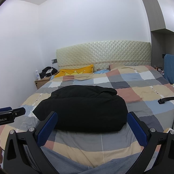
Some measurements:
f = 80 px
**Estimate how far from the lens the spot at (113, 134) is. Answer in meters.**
It's 0.347 meters away.

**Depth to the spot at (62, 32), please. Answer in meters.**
It's roughly 1.334 meters from the lens.

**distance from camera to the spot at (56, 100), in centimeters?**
Maybe 43.8 centimeters.

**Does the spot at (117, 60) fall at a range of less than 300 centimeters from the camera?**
Yes

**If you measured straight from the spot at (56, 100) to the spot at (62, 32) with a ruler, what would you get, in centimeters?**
Straight line: 149.4 centimeters.

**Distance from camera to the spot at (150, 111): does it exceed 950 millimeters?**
No

